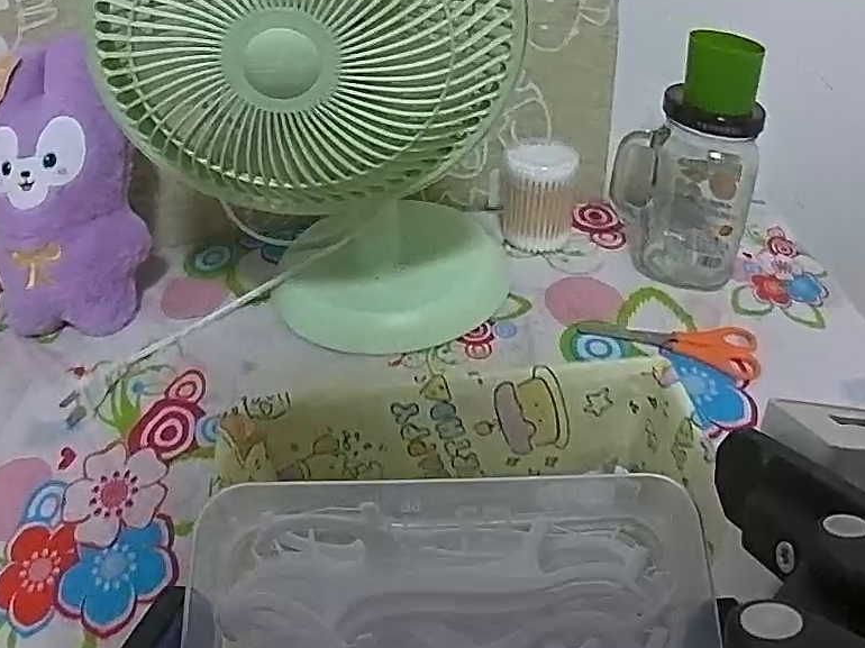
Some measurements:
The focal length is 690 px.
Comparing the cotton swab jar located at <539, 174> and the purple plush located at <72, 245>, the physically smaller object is the cotton swab jar.
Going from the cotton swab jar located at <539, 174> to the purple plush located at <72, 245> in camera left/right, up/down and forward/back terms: 33.9 cm left, 5.6 cm down and 5.4 cm back.
